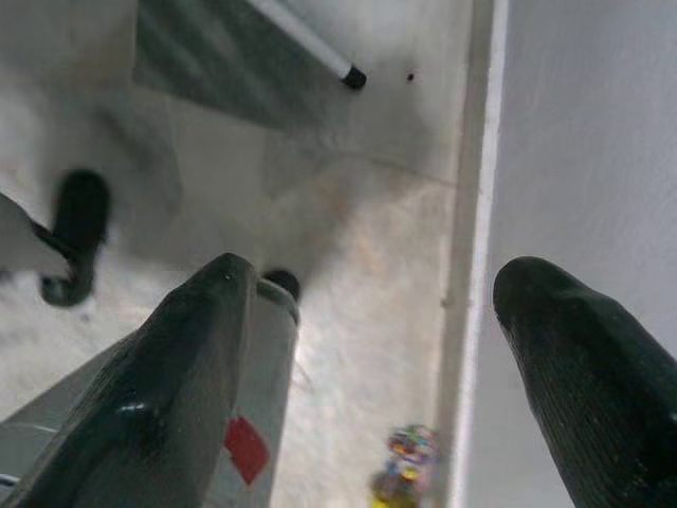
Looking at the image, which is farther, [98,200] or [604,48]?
[98,200]

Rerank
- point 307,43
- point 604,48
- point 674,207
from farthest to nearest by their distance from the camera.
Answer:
point 307,43 → point 604,48 → point 674,207

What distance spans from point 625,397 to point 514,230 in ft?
1.462

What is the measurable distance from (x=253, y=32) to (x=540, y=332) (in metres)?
0.650

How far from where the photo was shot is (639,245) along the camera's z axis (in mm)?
294

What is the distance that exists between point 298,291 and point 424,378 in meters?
0.231

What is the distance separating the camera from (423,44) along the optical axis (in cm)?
64.0

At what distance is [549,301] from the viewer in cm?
7.9

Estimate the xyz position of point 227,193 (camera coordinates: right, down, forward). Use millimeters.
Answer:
(-160, -77, 625)

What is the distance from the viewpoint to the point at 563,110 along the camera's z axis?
39.4cm

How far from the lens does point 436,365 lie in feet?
2.106

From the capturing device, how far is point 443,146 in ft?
2.127

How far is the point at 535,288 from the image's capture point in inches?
3.37

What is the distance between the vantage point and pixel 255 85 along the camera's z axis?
62.2 centimetres

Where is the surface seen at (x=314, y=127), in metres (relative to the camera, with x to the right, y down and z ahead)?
(-0.034, -0.175, 0.631)

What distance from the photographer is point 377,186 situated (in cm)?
64.2

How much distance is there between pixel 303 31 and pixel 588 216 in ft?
1.367

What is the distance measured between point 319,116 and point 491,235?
297 mm

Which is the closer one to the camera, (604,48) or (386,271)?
(604,48)

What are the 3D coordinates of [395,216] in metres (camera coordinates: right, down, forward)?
(0.086, -0.045, 0.646)

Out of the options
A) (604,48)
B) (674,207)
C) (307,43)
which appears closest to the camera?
(674,207)

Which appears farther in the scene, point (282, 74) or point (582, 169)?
point (282, 74)

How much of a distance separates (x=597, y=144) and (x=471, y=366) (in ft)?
1.024
